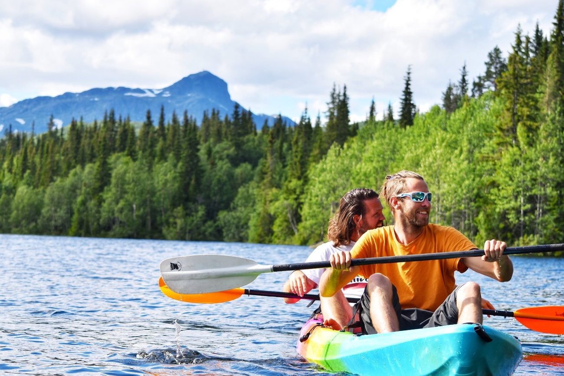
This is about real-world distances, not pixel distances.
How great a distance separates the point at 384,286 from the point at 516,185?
3981cm

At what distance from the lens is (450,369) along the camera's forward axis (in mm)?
4379

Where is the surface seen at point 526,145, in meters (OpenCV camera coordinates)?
(16.94, -2.98, 43.66)

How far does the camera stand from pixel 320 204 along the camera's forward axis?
58.0 m

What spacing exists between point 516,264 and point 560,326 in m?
25.1

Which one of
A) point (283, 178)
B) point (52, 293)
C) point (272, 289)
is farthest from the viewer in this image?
point (283, 178)

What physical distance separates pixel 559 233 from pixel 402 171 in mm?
40703

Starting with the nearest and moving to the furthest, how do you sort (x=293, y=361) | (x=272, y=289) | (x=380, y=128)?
(x=293, y=361), (x=272, y=289), (x=380, y=128)

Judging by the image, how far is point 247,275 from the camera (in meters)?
6.50

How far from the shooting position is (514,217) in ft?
137

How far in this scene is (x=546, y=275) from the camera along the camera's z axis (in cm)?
2306

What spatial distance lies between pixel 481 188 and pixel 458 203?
217cm

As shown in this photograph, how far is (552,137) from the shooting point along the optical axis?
42.8m

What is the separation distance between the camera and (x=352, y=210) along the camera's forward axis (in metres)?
6.62

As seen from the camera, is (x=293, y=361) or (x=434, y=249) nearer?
(x=434, y=249)

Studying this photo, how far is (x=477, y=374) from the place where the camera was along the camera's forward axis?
171 inches

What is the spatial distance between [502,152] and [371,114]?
3013cm

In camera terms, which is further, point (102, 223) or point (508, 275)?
point (102, 223)

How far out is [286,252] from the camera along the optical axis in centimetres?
4200

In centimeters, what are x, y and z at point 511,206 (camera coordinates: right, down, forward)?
(1525, 124, 4181)

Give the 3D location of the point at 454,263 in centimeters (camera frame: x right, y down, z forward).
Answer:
(146, 64, 532)

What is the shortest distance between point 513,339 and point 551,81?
47059 mm

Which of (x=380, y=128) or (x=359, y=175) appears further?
(x=380, y=128)
